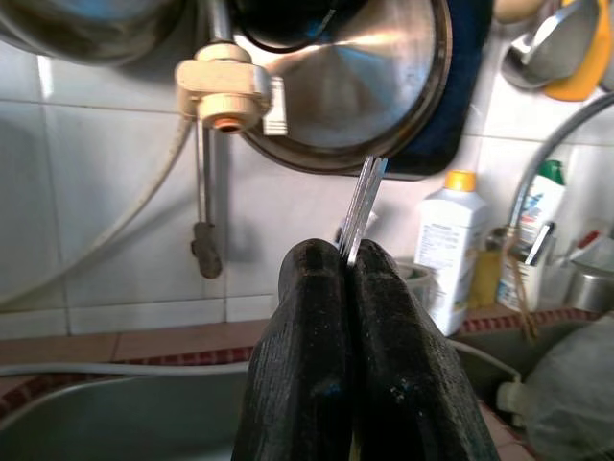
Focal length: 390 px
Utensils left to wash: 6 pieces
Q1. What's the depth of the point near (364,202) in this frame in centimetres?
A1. 8.8 cm

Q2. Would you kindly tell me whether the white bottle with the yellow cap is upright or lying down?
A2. The white bottle is standing upright.

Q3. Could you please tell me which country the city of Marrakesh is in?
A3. Morocco

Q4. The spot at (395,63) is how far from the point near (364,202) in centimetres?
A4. 36.3 cm

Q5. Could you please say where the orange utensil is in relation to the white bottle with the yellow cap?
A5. The orange utensil is hanging above and to the right of the white bottle.

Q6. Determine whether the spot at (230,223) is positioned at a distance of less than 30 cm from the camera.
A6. no

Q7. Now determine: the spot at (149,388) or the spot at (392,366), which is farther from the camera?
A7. the spot at (149,388)

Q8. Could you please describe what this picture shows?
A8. A gripper with dark fingers holds a thin metal object over a kitchen sink, with pans and utensils hanging on a white tiled wall and bottles standing behind the sink.

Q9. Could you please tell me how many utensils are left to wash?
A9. There are 6 pieces left to wash.

